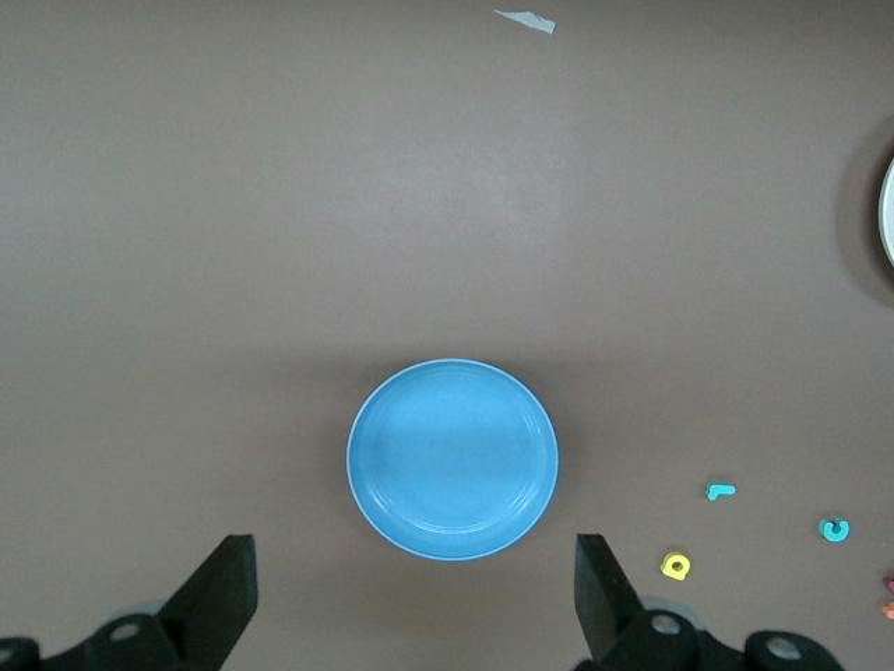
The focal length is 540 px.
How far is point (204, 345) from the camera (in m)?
0.52
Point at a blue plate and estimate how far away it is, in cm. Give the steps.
Location: (451, 443)
Edge pixels: (347, 459), (556, 459)
Apparent size = 556 - 347 = 209 px
True size ≈ 19.6 cm
Distance from the camera = focal length · true size / apparent size = 540 · 19.6 / 209 = 50.6 cm
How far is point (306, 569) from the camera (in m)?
0.55
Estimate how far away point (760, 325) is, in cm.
50.8
